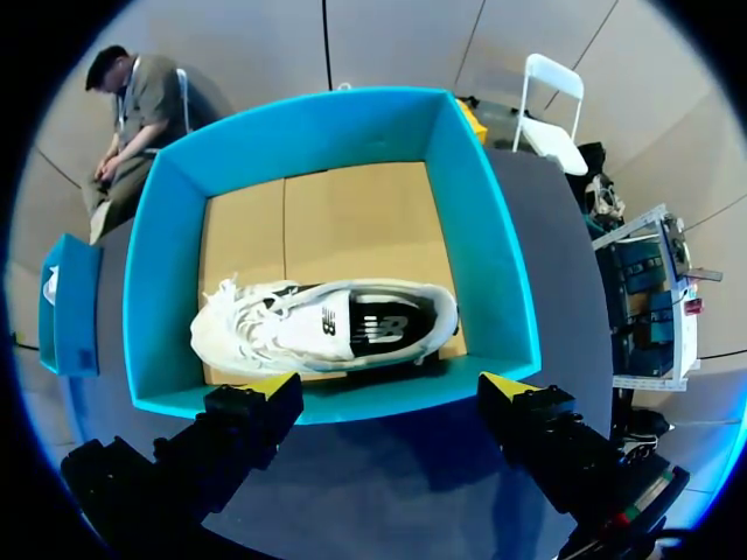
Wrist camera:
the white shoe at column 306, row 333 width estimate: 7.6cm
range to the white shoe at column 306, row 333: 18.2cm
